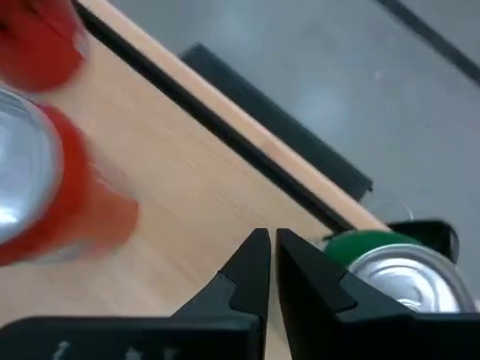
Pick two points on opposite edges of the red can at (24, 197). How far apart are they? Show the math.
Actual size ~ 5.3 cm
Edges: (24, 98), (24, 261)
Size in the image = 261 - 98 = 163 px
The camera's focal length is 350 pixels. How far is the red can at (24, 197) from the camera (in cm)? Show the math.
Distance = focal length * actual size / size in the image = 350 * 5.3 / 163 = 11.4 cm
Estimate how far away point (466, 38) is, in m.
1.322
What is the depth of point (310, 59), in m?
1.237
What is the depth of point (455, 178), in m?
1.207
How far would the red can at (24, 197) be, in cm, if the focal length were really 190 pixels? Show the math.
Distance = focal length * actual size / size in the image = 190 * 5.3 / 163 = 6.2 cm
